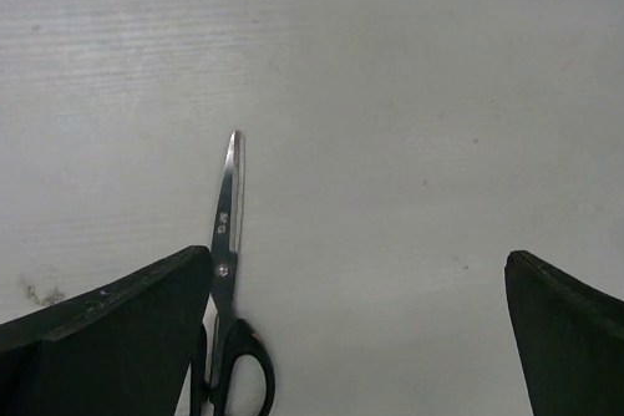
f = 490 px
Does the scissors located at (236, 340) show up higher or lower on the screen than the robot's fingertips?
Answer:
lower
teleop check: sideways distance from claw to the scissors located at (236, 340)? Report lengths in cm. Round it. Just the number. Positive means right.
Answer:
-6
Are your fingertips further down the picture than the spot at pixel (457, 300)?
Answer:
no
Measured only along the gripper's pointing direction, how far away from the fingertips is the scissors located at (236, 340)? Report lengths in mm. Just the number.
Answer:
19
